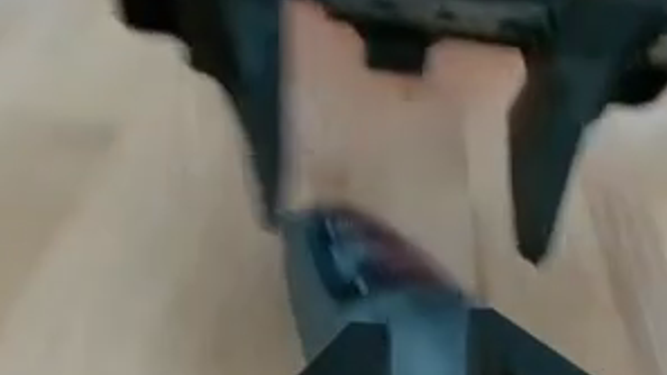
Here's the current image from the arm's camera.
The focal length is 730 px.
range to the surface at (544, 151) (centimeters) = 18.3
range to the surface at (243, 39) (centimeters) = 17.9
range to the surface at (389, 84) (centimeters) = 34.6
